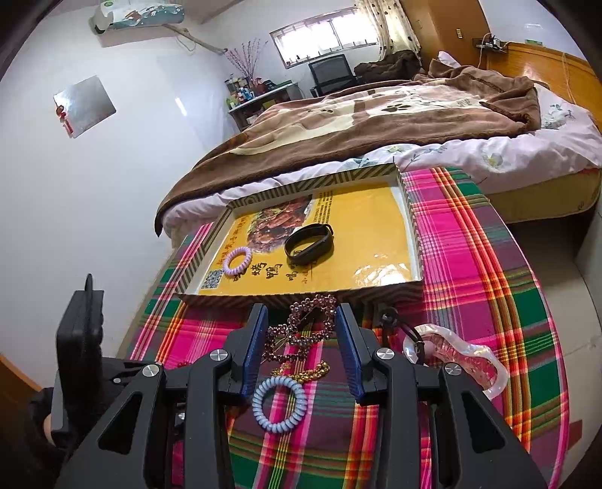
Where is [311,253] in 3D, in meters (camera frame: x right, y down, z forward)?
(0.015, 0.002, 0.279)

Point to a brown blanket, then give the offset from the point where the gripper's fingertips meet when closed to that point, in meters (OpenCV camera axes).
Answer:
(375, 121), offset (0.281, -0.521, 0.598)

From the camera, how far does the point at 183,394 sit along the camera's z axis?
0.203 feet

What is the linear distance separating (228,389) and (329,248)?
234 millimetres

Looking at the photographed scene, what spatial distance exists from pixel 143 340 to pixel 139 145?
1548 mm

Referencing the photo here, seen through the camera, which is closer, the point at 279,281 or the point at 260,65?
the point at 279,281

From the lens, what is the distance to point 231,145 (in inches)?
39.23

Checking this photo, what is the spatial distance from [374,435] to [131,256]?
1.536 metres

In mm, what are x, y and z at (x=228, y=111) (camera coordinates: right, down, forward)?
(-762, -1525, 2108)

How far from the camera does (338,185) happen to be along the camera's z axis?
0.377m

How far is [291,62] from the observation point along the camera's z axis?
2.016 metres

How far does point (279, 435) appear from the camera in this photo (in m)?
0.156

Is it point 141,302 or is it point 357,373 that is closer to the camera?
point 357,373

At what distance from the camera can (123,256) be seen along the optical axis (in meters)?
1.127

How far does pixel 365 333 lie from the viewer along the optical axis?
91 mm

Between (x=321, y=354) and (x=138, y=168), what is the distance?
1666mm

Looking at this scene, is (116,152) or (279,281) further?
(116,152)

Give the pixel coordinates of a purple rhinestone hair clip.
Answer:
(313, 322)

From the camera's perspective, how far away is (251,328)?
0.095 metres

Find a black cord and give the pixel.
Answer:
[395,322]
